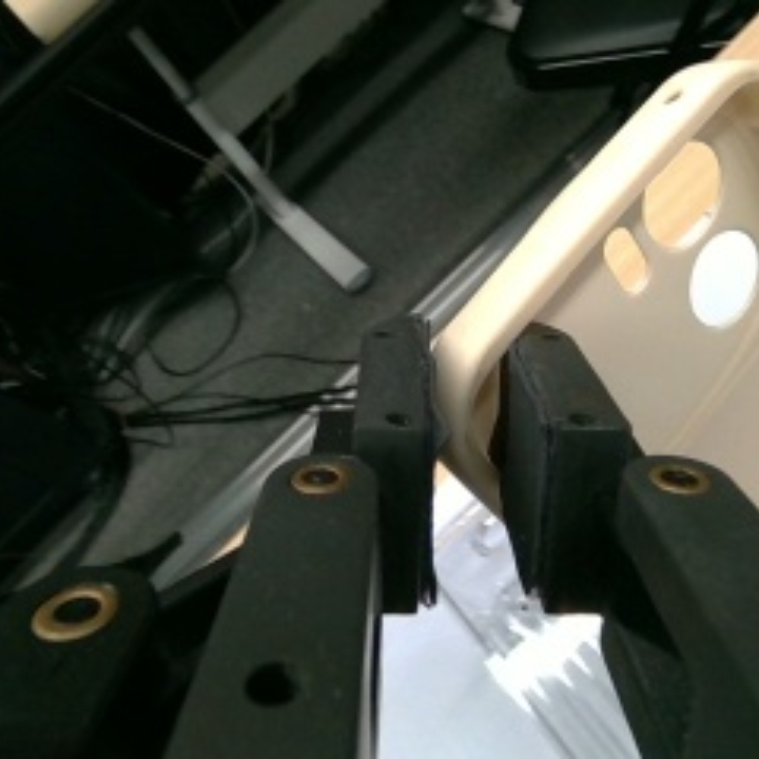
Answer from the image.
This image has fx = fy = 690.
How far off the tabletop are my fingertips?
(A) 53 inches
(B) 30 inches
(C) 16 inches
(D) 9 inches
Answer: D
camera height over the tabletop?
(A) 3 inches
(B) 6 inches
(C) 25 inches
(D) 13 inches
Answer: D
